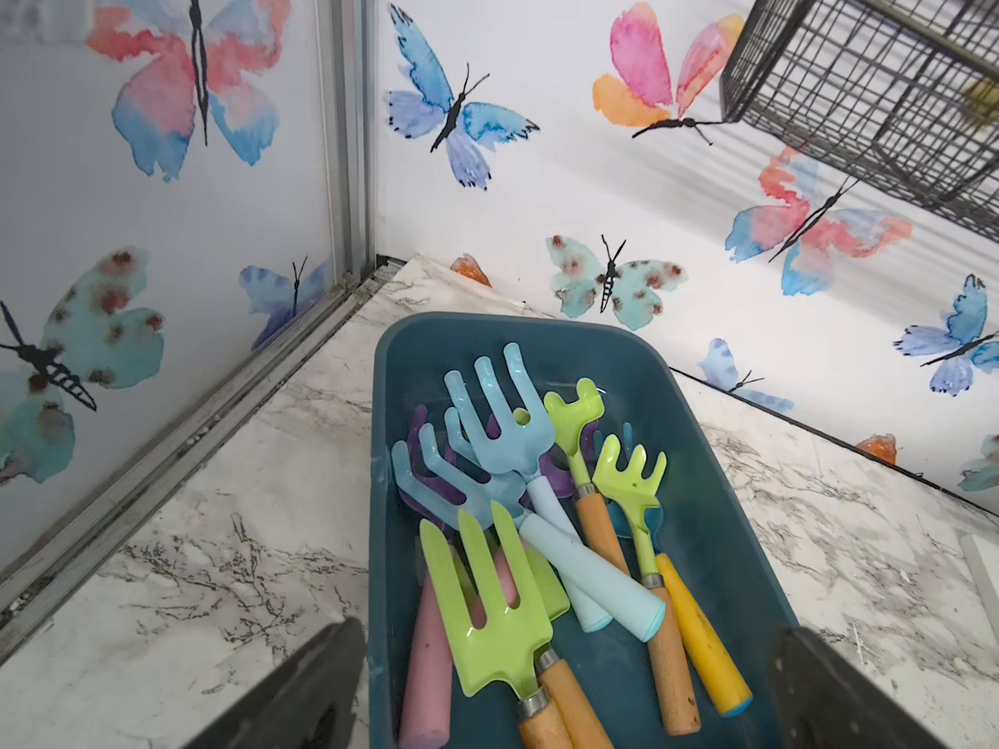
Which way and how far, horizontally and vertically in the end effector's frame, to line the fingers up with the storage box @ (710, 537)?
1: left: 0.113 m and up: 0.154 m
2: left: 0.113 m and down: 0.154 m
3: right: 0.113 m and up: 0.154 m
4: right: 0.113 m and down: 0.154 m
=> 4
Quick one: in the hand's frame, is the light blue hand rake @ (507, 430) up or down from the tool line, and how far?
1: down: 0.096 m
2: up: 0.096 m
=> 1
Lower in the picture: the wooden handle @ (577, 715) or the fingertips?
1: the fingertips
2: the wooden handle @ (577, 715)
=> 2
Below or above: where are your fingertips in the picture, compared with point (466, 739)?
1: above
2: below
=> 1
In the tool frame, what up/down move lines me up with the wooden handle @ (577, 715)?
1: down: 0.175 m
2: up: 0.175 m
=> 1
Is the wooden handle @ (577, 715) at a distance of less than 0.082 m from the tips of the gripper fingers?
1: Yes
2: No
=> 2
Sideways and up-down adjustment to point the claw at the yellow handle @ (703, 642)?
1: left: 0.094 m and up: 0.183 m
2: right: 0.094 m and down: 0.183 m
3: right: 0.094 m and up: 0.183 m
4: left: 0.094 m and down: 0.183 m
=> 2
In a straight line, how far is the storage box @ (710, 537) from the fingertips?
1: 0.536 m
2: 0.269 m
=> 2
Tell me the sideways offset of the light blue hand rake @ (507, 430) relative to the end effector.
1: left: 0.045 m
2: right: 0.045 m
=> 1
